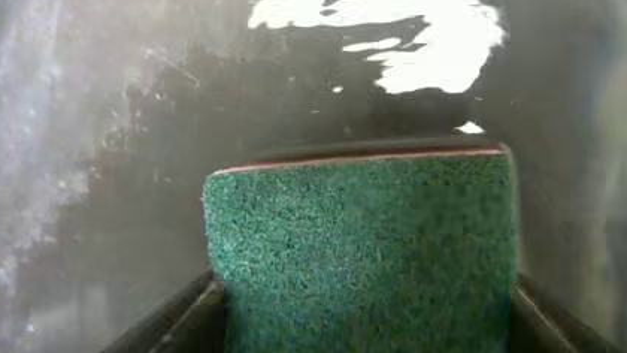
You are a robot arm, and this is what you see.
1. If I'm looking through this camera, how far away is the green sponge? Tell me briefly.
From where the picture was taken, the green sponge is about 4 inches away.
